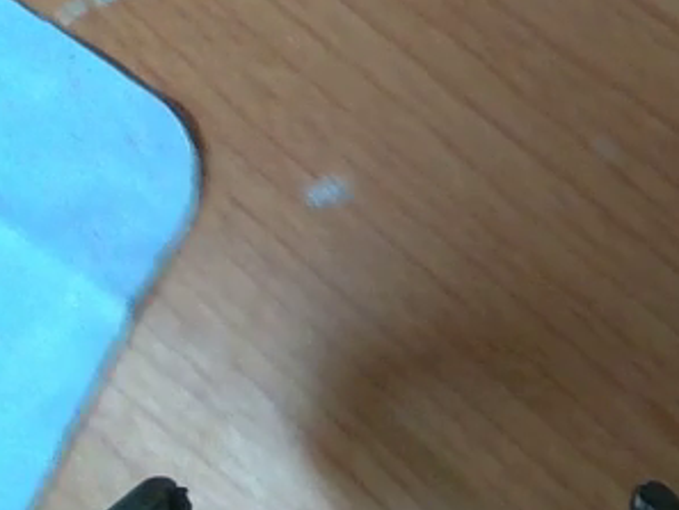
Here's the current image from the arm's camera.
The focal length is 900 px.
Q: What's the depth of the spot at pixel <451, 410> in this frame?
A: roughly 111mm
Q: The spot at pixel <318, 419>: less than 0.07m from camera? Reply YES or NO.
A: NO
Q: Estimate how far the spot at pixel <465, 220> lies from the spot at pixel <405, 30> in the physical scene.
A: roughly 24mm
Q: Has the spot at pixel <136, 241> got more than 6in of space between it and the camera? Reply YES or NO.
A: NO
